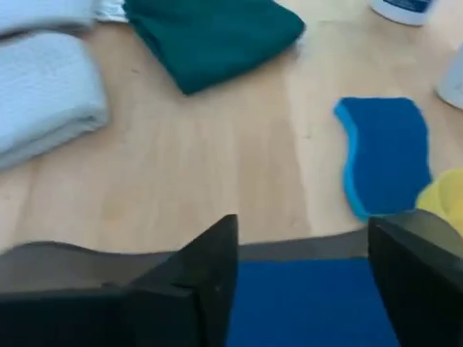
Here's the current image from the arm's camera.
Q: When packing items in order from the camera's right side to its left side, would the gripper be packed after the blue sponge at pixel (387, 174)?
A: Yes
Q: Scanning the photo from its right edge to its left, does the centre come after or before the blue sponge?
A: After
